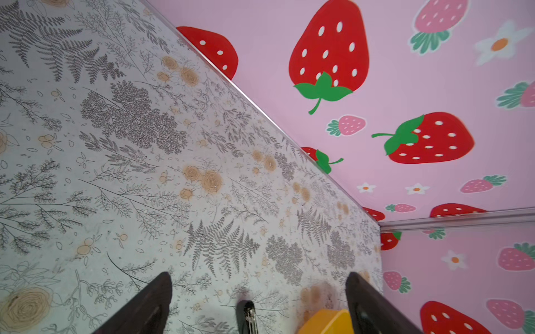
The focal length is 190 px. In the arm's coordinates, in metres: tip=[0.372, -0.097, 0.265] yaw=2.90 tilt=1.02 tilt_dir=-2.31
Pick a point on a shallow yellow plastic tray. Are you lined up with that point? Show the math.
Shallow yellow plastic tray: at (329, 321)
Spot straight below the gripper: (153, 265)
Error right in the image ≈ 0.335 m
Error up in the image ≈ -0.108 m
Image right, in the arm's axes = (cos(yaw), sin(yaw)) = (cos(2.90), sin(2.90)) = (-0.971, 0.239)
Image up, in the arm's axes = (-sin(yaw), cos(yaw)) = (-0.239, -0.971)
Move = error right * image right + error up * image up = 0.335 * (-0.971, 0.239) + (-0.108) * (-0.239, -0.971) = (-0.299, 0.185) m
Target = tip + move = (0.372, -0.097) + (-0.299, 0.185) = (0.073, 0.088) m
Distance to move = sqrt((-0.299)^2 + 0.185^2) = 0.352 m
Lined up (within 0.02 m)? 0.352 >= 0.02, so no
